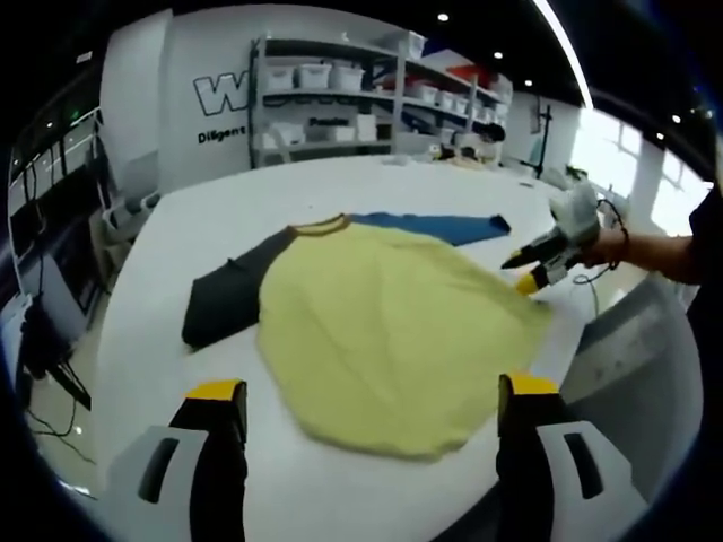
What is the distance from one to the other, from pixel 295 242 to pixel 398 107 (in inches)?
100.82

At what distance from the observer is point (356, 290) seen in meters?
0.31

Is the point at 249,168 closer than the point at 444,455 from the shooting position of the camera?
No

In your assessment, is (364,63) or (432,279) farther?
(364,63)

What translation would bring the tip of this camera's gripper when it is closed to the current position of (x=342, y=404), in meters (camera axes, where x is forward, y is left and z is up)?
(0.063, 0.018, -0.068)

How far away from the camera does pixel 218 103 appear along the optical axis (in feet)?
5.42

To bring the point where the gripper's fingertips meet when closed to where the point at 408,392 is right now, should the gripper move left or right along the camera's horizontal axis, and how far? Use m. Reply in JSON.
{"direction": "right", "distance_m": 0.042}

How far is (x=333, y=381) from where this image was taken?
20.7cm

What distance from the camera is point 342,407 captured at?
0.19m

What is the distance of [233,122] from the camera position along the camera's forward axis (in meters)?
1.87

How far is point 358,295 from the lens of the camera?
307 millimetres

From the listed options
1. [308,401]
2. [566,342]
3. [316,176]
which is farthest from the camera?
[316,176]

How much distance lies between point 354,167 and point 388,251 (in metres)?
0.69

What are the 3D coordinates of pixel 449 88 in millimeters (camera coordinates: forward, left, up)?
(2953, -1363, 2999)

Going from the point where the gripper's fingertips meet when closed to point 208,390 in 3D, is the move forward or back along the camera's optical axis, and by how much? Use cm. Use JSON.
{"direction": "back", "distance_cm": 4.6}

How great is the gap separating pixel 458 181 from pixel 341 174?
475 millimetres

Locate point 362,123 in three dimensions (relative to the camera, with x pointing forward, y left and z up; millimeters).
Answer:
(2235, 47, 1572)

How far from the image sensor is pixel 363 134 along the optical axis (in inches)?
91.04

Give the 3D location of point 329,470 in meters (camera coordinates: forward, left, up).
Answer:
(0.139, 0.029, -0.158)

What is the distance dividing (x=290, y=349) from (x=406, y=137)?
57.43 inches

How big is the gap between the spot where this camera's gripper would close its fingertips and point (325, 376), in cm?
10.6

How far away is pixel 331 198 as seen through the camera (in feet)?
2.00

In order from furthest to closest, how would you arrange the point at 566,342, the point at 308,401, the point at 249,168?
1. the point at 249,168
2. the point at 566,342
3. the point at 308,401

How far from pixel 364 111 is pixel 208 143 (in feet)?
6.49

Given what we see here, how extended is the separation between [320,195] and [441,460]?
62.6 cm

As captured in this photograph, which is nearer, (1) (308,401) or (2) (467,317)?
(1) (308,401)

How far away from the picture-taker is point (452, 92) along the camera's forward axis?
3.03 meters
